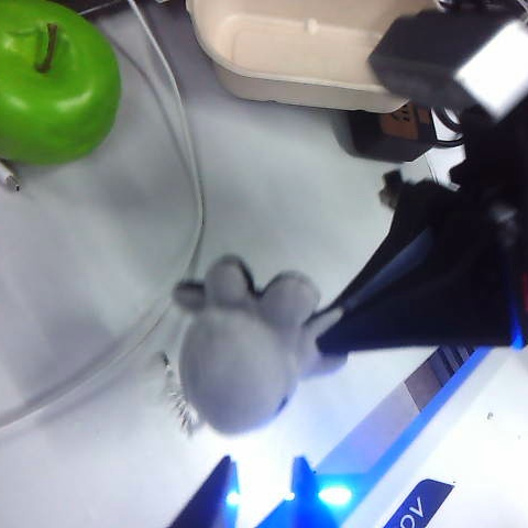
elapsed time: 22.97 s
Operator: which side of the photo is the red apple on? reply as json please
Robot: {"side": "left", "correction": "the apple is green, not red"}
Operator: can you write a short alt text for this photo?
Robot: a wrist camera view of a pale surface with a grey plush toy, some cables and robot parts around it.
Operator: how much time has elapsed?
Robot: 22.97 s
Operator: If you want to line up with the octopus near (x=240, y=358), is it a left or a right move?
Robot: left
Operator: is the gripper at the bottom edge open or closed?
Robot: looks open
